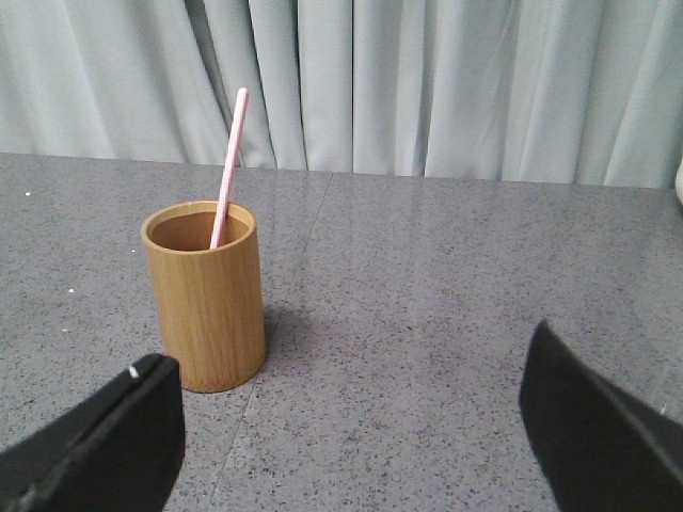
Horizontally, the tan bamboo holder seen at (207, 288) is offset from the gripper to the left.
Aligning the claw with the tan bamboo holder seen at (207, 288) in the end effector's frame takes 0.096 m left and 0.087 m down.
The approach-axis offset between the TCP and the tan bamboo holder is 0.234 m.
